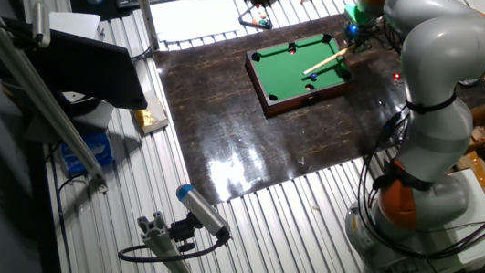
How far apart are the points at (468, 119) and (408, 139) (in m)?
0.132
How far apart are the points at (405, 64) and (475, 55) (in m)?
0.128
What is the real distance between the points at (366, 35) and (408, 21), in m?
0.412
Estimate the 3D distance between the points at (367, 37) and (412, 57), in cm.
57.8
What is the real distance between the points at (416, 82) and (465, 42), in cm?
11.7
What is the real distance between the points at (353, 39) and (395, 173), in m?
0.647
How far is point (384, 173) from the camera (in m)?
1.000
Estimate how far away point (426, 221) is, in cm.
95.5
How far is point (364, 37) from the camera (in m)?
1.381
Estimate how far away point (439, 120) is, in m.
0.864
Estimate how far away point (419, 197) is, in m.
0.937
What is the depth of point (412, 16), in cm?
94.5
